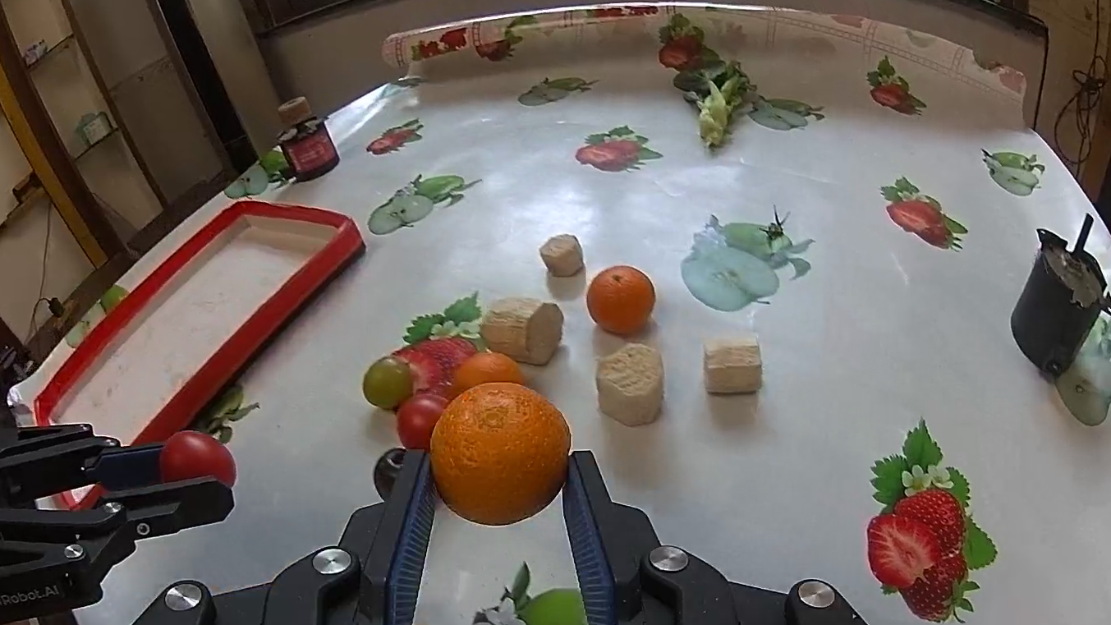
(1) If you extend the line from the small red tomato near (187, 457) through the small orange fruit near (621, 293) beyond the small orange fruit near (621, 293), does it keep heading right or left horizontally?
Solution: right
(2) Pushing the small orange fruit near (621, 293) away from the small red tomato near (187, 457): left or right, camera view?
Solution: right
(3) Cropping slivers off the image's lower edge, which object is lost sooner, the small red tomato near (187, 457) or the small orange fruit near (621, 293)?
Solution: the small red tomato
(4) Zoomed in at the top of this image and scrolling down, which of the small orange fruit near (621, 293) or the small red tomato near (187, 457) comes into view first?
Solution: the small orange fruit
